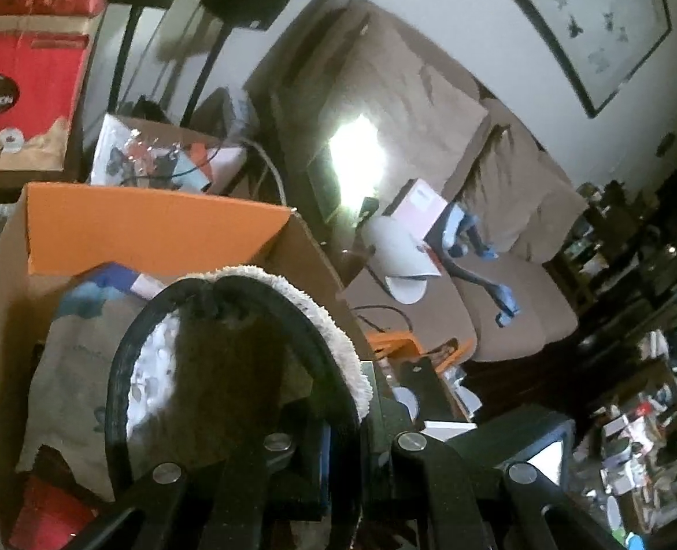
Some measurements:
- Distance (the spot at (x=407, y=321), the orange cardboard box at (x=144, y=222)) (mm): 651
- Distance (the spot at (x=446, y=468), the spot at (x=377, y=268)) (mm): 745
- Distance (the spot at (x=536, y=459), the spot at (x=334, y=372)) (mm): 112
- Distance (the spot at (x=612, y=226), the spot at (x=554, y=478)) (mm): 2980
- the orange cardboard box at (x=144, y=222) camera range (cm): 24.7
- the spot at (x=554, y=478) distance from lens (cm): 13.3
